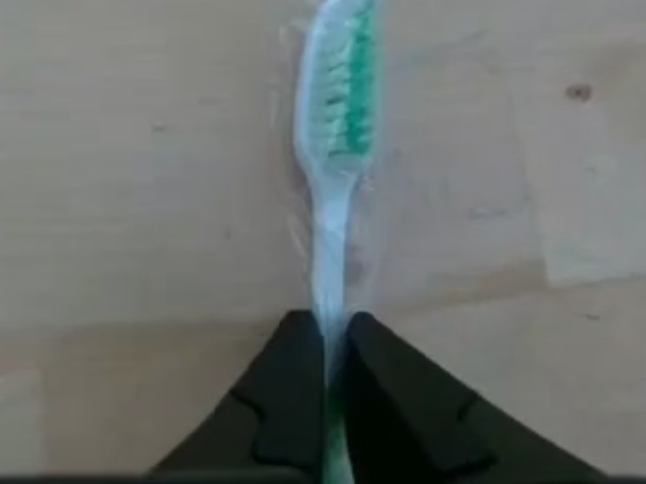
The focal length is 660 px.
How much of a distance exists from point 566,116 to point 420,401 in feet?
0.22

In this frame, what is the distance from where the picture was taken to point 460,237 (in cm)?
11.1

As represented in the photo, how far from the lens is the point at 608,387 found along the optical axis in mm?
115

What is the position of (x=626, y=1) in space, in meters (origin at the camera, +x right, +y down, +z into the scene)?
(0.056, -0.045, 0.124)

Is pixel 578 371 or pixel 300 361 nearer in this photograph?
pixel 300 361

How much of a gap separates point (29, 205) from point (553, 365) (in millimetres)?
88

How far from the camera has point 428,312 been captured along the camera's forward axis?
0.11 m

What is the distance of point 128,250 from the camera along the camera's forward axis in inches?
3.88

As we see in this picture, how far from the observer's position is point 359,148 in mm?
107

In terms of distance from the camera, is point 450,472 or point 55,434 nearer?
point 450,472

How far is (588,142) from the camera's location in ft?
0.39

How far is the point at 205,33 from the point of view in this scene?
0.10 metres

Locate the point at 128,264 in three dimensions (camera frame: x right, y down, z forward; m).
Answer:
(-0.030, 0.003, 0.098)

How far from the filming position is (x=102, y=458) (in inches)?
3.73

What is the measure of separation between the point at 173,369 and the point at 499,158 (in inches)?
2.54

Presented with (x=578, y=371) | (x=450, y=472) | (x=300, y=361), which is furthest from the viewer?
(x=578, y=371)

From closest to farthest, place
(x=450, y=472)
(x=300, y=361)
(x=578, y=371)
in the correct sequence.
(x=450, y=472), (x=300, y=361), (x=578, y=371)

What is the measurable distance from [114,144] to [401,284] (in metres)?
0.05

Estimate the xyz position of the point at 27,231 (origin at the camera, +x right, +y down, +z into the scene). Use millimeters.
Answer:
(-45, -1, 95)

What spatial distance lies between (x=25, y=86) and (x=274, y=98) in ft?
0.13

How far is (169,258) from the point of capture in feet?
0.33

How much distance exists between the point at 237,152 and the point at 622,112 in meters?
0.07
